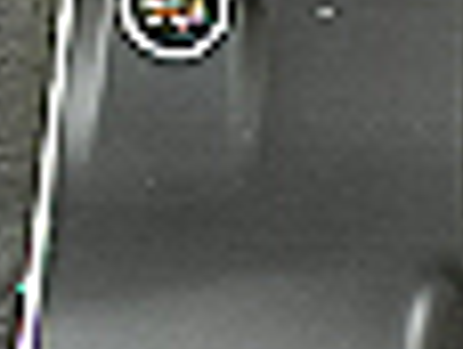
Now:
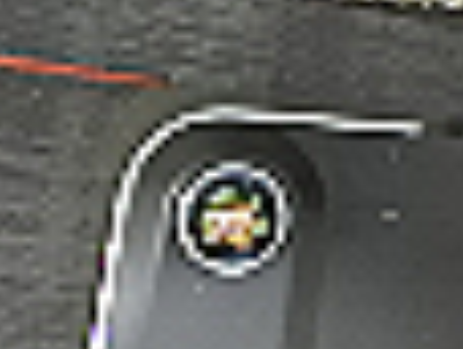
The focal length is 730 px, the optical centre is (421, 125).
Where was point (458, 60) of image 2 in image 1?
out of view
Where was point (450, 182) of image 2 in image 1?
out of view
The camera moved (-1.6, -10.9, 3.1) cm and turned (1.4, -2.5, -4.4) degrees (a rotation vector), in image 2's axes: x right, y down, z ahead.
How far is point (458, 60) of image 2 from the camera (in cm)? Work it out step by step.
In image 1: out of view, so can't triangulate
Depth: about 70.4 cm
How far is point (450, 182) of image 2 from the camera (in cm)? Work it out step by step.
In image 1: out of view, so can't triangulate
Depth: about 41.6 cm
